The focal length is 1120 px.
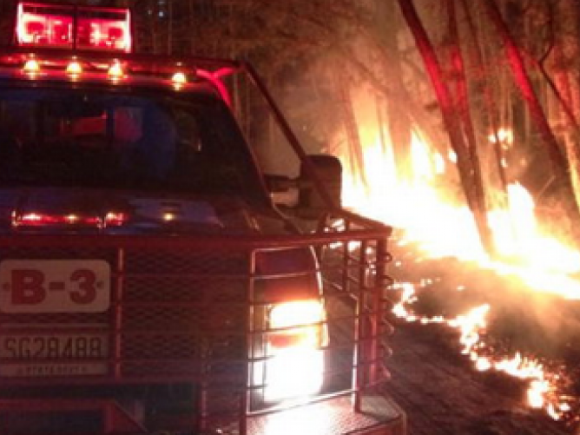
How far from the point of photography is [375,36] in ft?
67.6

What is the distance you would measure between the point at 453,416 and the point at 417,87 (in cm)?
1715

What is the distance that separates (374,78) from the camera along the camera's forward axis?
2063cm

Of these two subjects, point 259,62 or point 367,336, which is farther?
point 259,62

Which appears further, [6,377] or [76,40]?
[76,40]

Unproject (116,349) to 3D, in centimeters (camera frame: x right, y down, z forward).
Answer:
(-61, 47, 400)

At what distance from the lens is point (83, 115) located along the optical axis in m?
6.06

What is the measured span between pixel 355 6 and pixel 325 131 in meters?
20.7

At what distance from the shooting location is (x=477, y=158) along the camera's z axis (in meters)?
14.0

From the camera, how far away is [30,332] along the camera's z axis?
13.2 ft

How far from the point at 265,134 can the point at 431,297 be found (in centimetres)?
2957

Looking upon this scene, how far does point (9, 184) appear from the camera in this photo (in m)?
5.34

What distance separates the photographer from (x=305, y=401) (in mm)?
4500

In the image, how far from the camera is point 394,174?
2761 centimetres

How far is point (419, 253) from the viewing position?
15.7m

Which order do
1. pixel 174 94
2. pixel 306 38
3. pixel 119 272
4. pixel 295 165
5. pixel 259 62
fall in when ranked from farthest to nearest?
pixel 295 165 → pixel 259 62 → pixel 306 38 → pixel 174 94 → pixel 119 272

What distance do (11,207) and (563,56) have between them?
1093 centimetres

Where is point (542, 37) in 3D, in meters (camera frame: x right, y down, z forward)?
(4.11, -2.93, 18.20)

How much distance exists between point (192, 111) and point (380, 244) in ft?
6.70

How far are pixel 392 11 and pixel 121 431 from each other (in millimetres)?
21197

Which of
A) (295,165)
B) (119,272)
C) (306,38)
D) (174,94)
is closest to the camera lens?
(119,272)

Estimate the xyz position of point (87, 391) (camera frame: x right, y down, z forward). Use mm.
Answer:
(-747, 640, 4169)

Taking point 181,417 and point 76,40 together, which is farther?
point 76,40
